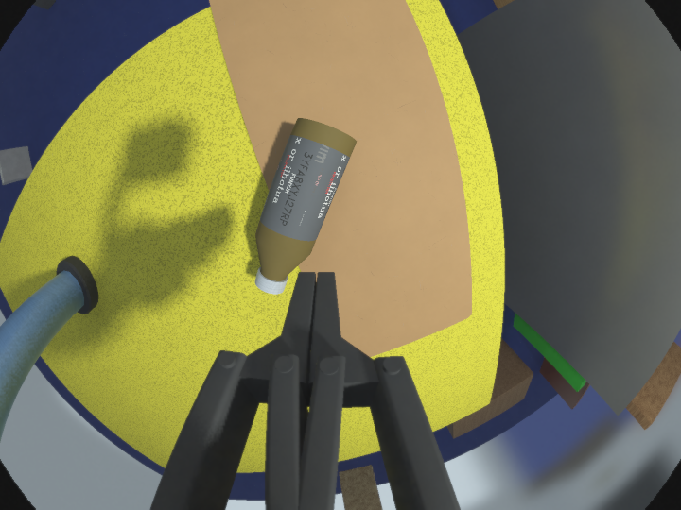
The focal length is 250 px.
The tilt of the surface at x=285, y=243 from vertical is 88°.
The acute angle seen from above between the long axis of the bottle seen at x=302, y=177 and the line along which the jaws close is 68°.
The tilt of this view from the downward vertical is 23°.
